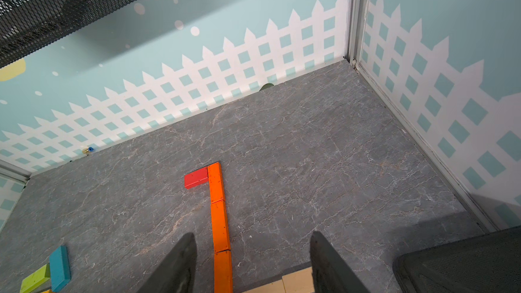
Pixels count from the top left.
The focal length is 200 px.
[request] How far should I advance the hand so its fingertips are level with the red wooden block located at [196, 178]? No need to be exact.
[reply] 13 inches.
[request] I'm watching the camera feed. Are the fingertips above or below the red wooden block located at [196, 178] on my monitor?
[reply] Below.
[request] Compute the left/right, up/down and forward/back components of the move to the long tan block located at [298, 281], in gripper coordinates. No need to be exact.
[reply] Right: 3 inches / down: 10 inches / forward: 5 inches.
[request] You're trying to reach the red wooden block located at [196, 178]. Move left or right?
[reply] Left.
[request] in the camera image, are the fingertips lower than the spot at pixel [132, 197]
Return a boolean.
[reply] True.
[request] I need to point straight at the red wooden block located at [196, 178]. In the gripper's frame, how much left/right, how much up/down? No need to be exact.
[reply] Left: 6 inches / down: 8 inches.
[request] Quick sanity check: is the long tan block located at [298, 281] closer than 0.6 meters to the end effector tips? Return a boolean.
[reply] True
